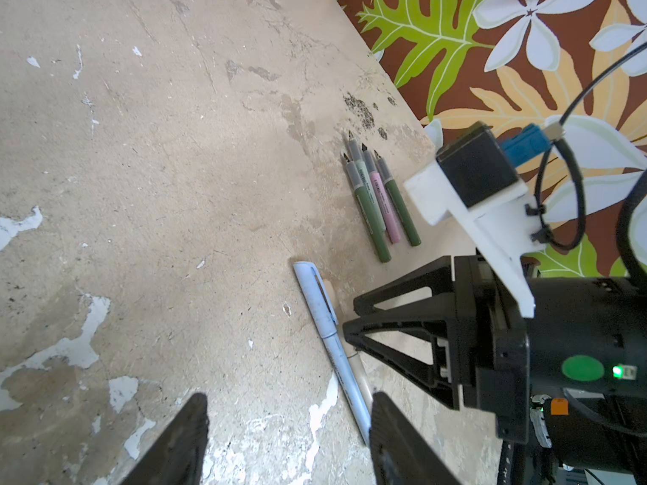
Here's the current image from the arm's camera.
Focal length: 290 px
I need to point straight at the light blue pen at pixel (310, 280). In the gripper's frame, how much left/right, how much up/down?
1.8 cm to the right, 3.2 cm down
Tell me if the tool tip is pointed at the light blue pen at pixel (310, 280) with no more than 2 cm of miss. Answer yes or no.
no
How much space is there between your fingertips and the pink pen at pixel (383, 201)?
about 27.3 cm
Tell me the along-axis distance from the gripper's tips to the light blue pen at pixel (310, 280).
about 12.6 cm
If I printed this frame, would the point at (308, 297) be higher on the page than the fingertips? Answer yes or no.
yes
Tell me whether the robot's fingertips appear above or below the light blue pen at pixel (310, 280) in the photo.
below
